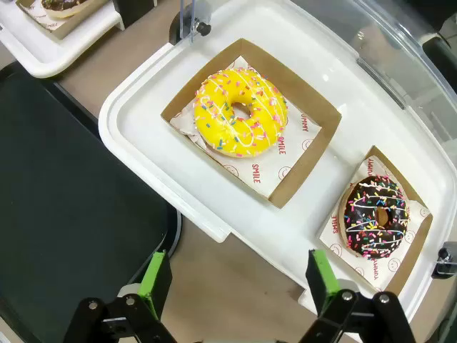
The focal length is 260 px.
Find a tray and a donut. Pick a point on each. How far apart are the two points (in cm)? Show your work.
Tray: at (136, 133), depth ~ 24.5 cm
Donut: at (233, 136), depth ~ 23.1 cm
Offset in the image plane ~ 9.8 cm
Depth offset = 24.5 - 23.1 = 1.4 cm
Total distance = sqrt(offset in the image plane**2 + depth offset**2) = sqrt(9.8**2 + 1.4**2) = 9.9 cm
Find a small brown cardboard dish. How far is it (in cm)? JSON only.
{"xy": [295, 89], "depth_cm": 26.6}
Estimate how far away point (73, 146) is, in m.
0.243
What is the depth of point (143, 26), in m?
0.280
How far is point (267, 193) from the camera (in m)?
0.256
